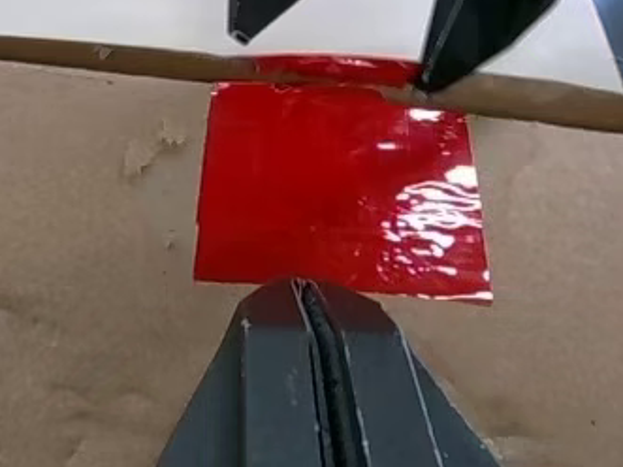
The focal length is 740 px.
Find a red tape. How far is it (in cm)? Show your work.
Position in the image: (341, 185)
Endpoints: (202, 177), (478, 198)
Size in the image = √((478 − 202)² + (198 − 177)²) = 277 px
Physical size ≈ 4.5 cm
Depth = focal length × physical size ÷ size in the image = 740 × 4.5 ÷ 277 = 12.0 cm
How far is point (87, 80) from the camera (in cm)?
12.8
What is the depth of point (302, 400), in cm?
6.6
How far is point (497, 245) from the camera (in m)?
0.115
